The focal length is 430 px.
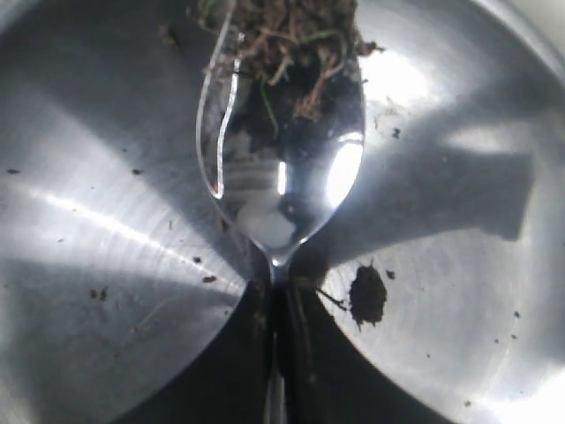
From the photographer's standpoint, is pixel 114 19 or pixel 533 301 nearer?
pixel 114 19

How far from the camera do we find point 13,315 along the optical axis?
126 millimetres

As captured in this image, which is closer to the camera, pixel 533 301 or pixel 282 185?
pixel 282 185

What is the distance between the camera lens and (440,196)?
0.409ft

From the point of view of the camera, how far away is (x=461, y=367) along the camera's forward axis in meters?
0.14

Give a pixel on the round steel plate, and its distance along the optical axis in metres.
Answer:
(106,176), 0.121 metres

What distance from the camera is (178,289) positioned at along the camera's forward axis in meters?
0.13

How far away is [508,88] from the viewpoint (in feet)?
0.37

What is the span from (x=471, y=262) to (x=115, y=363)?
11.2 centimetres

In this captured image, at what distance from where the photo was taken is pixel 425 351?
0.447 feet

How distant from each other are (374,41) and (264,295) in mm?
69

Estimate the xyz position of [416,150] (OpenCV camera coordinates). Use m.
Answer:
(0.038, -0.012, 0.122)

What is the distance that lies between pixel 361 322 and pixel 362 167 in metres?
0.05

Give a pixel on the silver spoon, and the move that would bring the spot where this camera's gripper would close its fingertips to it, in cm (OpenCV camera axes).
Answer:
(282, 176), offset (0.1, -3.6, -1.3)

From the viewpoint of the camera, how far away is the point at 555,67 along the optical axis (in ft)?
0.36

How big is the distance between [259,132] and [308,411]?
63 mm

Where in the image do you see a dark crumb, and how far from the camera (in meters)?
[367,293], 0.132 meters

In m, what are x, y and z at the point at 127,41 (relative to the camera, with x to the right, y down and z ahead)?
(-0.038, -0.037, 0.107)

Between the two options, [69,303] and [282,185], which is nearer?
[282,185]

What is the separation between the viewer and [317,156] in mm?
107
